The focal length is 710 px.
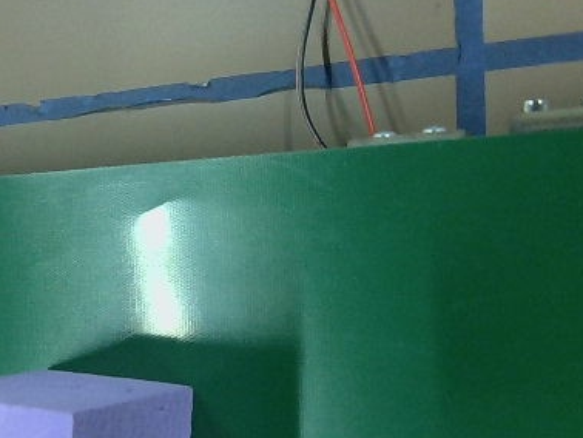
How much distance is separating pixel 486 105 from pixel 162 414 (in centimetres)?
15.4

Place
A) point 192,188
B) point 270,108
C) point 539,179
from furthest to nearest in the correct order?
point 270,108 > point 192,188 > point 539,179

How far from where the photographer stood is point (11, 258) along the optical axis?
24.9cm

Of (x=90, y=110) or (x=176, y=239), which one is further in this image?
(x=90, y=110)

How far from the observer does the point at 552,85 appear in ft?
0.825

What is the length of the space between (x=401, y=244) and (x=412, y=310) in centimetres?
1.9

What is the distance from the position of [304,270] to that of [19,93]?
0.198 m

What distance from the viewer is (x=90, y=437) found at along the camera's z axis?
0.178 m

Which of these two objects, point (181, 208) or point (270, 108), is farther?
point (270, 108)

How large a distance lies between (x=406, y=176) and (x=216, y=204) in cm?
5.9

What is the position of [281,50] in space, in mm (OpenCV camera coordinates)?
(-4, -67, 288)

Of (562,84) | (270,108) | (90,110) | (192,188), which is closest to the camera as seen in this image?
(192,188)

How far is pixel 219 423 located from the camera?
21.6cm

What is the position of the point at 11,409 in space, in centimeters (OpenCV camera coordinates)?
(-7.2, 4.9, 17.8)

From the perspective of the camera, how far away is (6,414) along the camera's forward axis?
0.179 metres

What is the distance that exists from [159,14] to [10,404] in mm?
189

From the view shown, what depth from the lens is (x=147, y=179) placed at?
9.07 inches

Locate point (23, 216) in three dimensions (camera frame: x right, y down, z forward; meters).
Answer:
(-0.095, -0.001, 0.248)

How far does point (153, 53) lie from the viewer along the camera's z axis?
310 mm

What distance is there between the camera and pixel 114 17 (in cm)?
31.8

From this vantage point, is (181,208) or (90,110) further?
(90,110)

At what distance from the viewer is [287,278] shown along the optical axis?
0.693ft

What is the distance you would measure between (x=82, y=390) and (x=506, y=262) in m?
0.125
